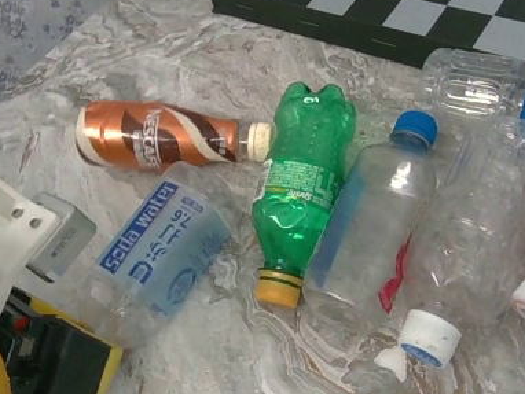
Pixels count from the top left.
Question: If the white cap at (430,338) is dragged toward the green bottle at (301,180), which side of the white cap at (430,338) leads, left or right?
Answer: Left.

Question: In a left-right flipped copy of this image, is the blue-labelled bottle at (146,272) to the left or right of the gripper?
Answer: Right.

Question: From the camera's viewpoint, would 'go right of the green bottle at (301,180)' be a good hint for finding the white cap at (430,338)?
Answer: Yes.

